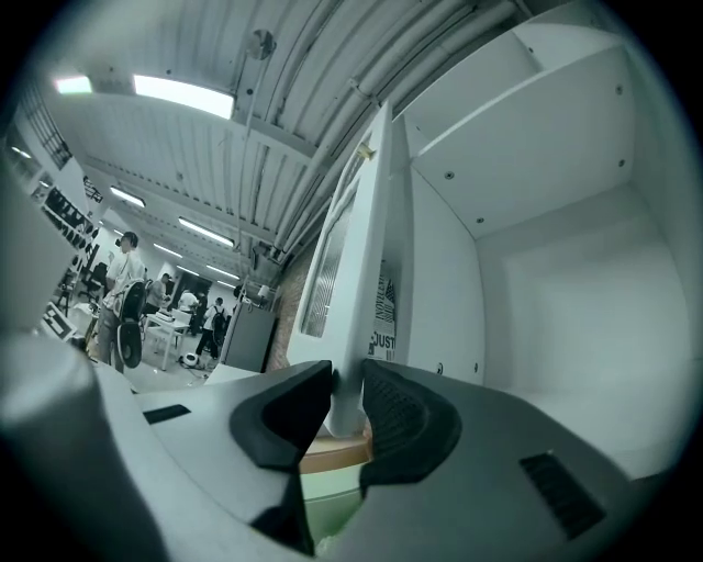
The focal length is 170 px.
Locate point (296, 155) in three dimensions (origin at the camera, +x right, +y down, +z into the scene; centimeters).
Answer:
(-47.8, -109.3, 126.7)

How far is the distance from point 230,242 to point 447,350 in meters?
3.460

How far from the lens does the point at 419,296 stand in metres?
0.144

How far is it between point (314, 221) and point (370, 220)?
1.805 meters

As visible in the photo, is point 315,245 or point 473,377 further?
point 315,245

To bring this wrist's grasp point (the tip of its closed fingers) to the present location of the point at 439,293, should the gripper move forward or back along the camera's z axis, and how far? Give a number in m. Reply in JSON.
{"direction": "forward", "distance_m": 0.062}

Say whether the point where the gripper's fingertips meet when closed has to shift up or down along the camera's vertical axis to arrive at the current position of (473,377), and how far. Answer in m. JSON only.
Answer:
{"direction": "down", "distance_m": 0.097}

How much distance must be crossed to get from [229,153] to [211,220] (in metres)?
1.531

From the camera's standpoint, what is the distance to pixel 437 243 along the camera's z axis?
19.3 centimetres

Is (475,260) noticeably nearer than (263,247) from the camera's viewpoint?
Yes

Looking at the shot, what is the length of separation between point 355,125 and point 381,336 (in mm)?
1584

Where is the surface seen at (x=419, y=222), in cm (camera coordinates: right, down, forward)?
(8.0, -6.2, 17.7)

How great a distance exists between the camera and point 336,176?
1.242 meters

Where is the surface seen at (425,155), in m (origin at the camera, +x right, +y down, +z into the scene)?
(0.111, -0.177, 0.199)

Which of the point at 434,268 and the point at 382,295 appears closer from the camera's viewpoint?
the point at 434,268

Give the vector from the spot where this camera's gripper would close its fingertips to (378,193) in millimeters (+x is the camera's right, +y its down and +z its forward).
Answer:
(33, -127, 31)

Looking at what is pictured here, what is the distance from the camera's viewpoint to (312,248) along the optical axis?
6.506 ft

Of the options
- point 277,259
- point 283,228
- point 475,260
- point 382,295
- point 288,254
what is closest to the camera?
point 475,260

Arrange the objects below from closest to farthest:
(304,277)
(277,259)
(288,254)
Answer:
(304,277) < (288,254) < (277,259)

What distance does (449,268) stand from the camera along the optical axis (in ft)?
0.650

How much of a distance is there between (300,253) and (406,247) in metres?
2.673

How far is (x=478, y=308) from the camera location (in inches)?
9.59

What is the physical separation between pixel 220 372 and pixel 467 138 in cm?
201.9

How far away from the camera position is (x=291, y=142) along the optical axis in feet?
3.967

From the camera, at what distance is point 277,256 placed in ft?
9.590

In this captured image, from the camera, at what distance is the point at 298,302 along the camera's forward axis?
1.660 m

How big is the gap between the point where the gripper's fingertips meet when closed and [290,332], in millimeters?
1604
